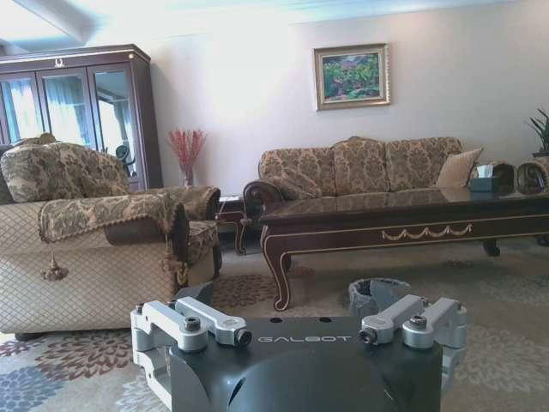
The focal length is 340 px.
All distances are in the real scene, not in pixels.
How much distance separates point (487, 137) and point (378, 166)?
4.338 feet

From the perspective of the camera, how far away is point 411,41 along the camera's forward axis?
356.9cm

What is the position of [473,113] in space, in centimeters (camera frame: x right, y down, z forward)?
(213.8, -105.0, 362.2)

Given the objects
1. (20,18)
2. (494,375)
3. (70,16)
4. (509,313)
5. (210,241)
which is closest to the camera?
(494,375)

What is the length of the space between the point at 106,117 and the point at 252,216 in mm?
1840

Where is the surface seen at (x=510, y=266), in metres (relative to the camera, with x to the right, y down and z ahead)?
(1.518, 0.360, 2.166)

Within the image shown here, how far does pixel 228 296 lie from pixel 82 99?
267.3cm

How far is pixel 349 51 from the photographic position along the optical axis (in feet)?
11.751

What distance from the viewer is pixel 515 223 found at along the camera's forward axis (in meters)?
1.694

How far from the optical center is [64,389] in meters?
1.226

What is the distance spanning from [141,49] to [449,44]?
10.871 feet

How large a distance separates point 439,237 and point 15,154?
2.079 m

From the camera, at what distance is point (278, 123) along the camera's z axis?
145.99 inches

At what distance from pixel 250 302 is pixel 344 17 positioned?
3.171 metres

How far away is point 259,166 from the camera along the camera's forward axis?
3.543 metres

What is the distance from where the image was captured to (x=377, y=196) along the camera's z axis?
2.186m

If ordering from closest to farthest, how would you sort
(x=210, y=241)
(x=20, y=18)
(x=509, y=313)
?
(x=509, y=313) < (x=210, y=241) < (x=20, y=18)

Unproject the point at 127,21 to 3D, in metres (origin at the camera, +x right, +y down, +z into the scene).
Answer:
(-1.610, -2.058, 3.630)

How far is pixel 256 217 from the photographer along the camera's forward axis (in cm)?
303.3

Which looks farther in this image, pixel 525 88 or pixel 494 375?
pixel 525 88

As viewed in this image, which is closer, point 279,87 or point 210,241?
point 210,241

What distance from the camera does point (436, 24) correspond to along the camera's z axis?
3544 mm
